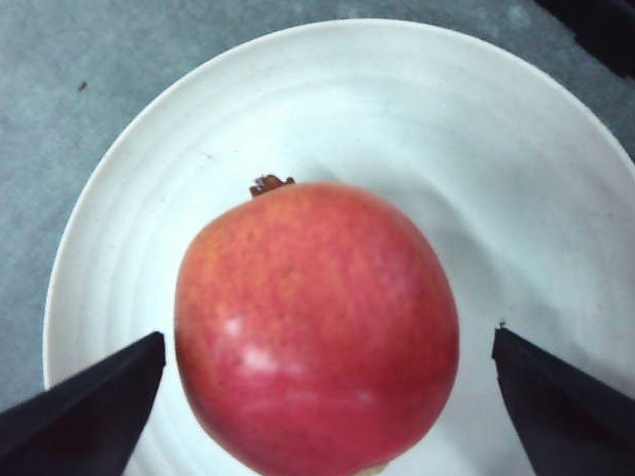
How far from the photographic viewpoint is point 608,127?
16.2 cm

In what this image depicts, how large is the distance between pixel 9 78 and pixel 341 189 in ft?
0.645

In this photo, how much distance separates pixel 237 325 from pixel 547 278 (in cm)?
11.2

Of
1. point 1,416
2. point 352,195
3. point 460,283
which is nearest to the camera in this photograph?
point 1,416

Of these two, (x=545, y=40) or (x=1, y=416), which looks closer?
(x=1, y=416)

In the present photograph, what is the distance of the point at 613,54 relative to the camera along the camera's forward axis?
160mm

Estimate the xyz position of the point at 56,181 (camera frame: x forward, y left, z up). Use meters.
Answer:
(0.208, 0.113, 0.025)

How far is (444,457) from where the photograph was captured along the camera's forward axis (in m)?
0.154

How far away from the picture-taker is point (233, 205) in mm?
186

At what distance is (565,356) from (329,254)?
0.323 ft

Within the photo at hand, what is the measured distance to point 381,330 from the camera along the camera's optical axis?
9.5 centimetres

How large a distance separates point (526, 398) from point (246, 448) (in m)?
0.062

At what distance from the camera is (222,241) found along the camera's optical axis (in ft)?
0.353

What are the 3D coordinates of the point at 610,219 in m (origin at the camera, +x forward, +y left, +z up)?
(0.143, -0.090, 0.006)

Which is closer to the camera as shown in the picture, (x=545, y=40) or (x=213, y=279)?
(x=213, y=279)

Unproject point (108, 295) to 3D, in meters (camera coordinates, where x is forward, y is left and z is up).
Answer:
(0.190, 0.083, -0.023)

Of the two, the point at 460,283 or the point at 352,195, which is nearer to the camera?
the point at 352,195

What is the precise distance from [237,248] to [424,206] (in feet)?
0.292

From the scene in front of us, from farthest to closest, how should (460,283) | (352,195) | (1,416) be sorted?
(460,283) > (352,195) > (1,416)

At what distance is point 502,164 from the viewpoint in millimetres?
166

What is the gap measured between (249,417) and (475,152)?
4.86 inches

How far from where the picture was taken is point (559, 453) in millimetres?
91

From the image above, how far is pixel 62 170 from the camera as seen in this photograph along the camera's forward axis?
8.20 inches
